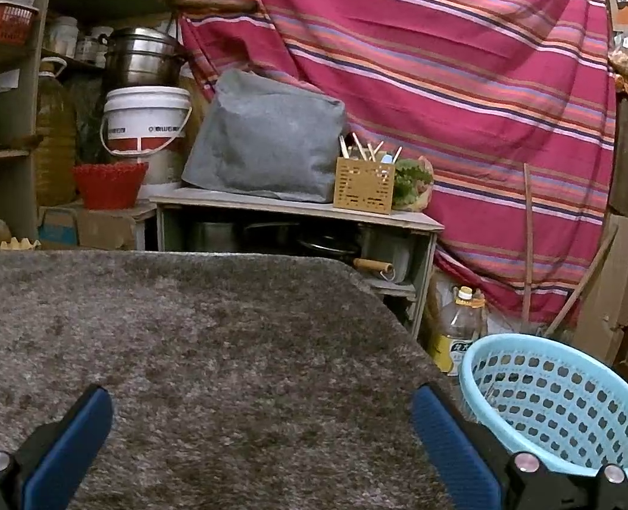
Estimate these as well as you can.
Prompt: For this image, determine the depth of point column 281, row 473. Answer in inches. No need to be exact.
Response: 8in

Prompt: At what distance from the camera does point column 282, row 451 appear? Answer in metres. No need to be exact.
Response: 0.22m

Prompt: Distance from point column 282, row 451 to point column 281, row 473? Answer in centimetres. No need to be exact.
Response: 2cm

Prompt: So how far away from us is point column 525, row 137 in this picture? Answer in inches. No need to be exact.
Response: 48in

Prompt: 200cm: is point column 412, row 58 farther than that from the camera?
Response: No

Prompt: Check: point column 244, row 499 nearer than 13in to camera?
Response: Yes

